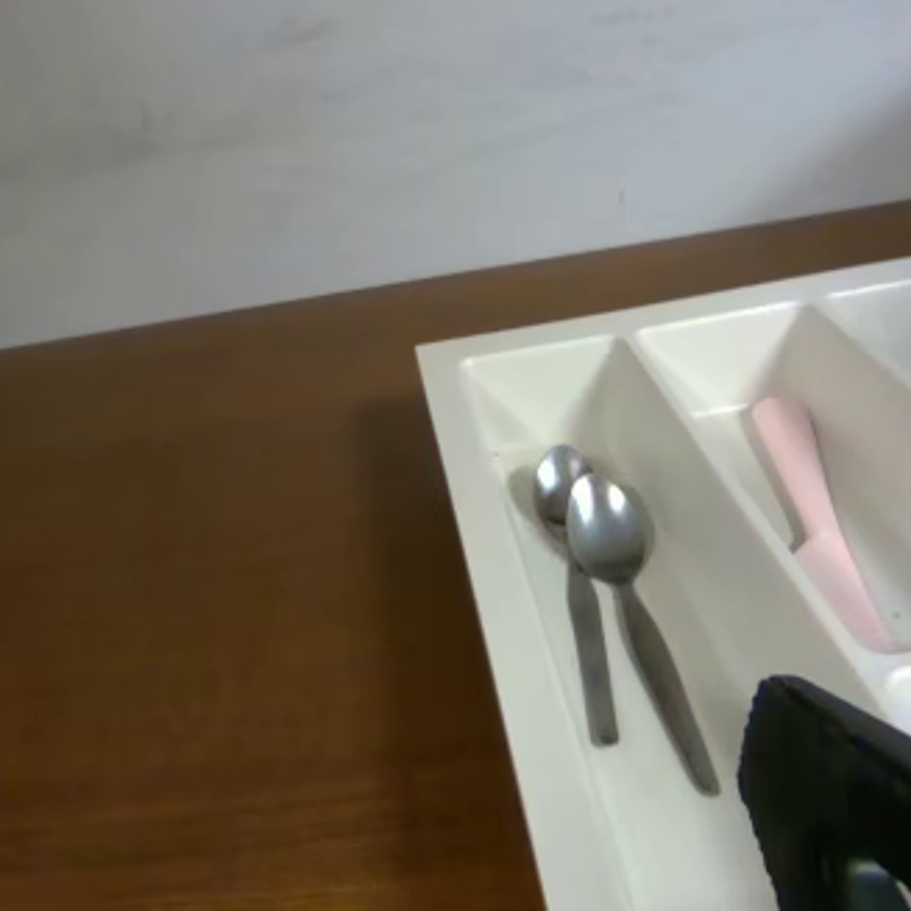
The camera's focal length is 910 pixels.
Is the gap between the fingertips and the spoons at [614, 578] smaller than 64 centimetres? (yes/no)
yes
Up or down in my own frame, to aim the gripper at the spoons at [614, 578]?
down
